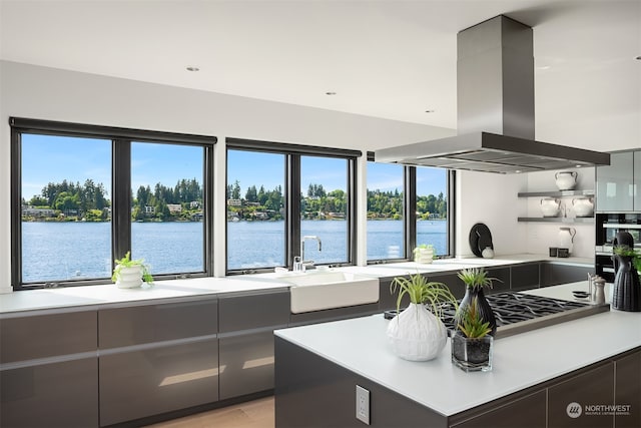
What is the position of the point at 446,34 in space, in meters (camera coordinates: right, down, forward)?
(0.76, -1.08, 2.66)

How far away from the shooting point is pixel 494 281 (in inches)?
197

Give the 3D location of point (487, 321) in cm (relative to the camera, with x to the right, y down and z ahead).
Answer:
(77, 49, 203)

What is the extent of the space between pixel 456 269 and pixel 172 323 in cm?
288

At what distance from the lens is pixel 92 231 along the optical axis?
11.7ft

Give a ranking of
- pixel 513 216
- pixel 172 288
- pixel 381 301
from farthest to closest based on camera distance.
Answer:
pixel 513 216 > pixel 381 301 > pixel 172 288

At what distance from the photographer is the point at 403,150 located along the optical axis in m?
2.56

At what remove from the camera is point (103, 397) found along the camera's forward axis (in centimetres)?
293

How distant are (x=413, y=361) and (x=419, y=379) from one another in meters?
0.20

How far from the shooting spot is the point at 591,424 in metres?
1.85

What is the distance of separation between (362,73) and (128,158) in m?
2.03

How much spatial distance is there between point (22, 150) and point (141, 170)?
849 mm

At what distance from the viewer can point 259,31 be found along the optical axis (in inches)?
103

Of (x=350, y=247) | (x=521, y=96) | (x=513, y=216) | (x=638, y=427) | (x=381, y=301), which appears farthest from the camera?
(x=513, y=216)

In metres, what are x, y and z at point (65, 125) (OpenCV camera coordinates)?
(-1.93, -0.67, 3.34)

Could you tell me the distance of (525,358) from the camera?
6.11ft

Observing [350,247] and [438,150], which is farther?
[350,247]

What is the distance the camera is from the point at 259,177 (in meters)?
4.36

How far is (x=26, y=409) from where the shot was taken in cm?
271

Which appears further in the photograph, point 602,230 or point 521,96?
point 602,230

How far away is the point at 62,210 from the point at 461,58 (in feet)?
10.2

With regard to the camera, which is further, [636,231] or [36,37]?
[636,231]

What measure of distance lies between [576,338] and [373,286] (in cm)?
204
